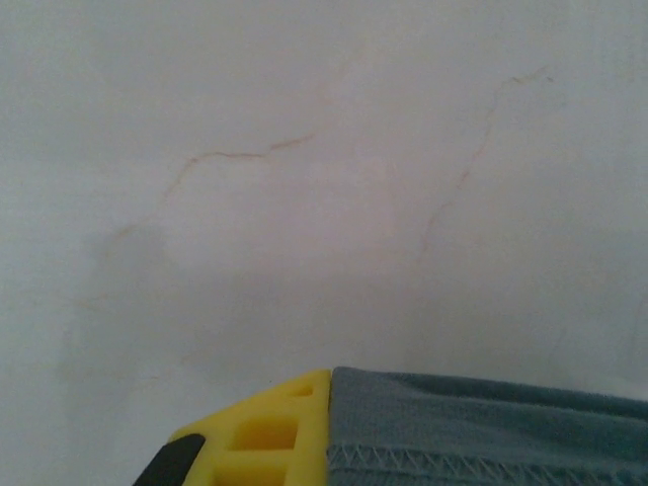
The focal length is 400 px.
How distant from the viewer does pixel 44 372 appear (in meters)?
0.175

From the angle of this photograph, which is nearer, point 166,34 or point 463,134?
point 166,34

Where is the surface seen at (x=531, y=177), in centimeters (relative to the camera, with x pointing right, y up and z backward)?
(16.2, 5.1, -31.1)

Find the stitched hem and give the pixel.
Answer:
(485,424)

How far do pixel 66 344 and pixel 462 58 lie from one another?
29.7cm

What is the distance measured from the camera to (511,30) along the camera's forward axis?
30.3 centimetres

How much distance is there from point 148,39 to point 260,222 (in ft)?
0.345

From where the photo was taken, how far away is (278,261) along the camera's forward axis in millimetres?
222

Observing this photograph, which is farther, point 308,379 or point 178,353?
point 178,353

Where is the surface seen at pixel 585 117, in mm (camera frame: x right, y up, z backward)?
(227, 108, -342)

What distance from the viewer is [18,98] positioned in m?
0.172

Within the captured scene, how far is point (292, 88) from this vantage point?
0.226 m

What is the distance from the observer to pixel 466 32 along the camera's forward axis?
0.283 metres

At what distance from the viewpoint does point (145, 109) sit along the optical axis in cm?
19.3

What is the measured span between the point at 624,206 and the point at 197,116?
14.97 inches

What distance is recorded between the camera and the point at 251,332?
0.705 ft

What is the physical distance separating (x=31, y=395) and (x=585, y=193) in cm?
40.7

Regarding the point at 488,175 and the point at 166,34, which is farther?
the point at 488,175
